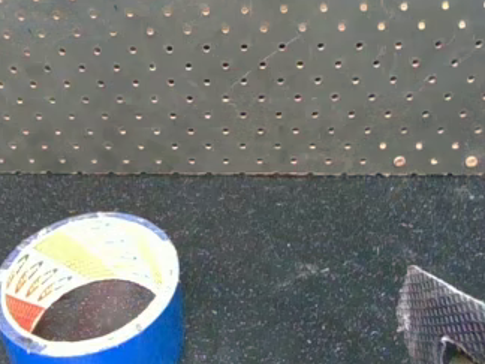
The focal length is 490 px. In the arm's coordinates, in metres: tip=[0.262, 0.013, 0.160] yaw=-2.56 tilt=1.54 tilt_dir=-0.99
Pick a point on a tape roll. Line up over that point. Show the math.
Tape roll: pixel (87, 303)
Spot straight below the gripper: below the image
Gap right in the image: about -0.059 m
Gap up in the image: about 0.126 m
Image right, in the arm's axes = (cos(yaw), sin(yaw)) = (cos(-2.56), sin(-2.56)) = (-0.836, -0.549)
Image up, in the arm's axes = (-sin(yaw), cos(yaw)) = (0.549, -0.836)
Move = gap right * image right + gap up * image up = -0.059 * (-0.836, -0.549) + 0.126 * (0.549, -0.836) = (0.118, -0.073) m
Goal = tip + move = (0.262, 0.013) + (0.118, -0.073) = (0.380, -0.060) m
Distance to move = sqrt(0.118^2 + (-0.073)^2) = 0.139 m
Already lined up (within 0.02 m)? 0.139 >= 0.02, so no
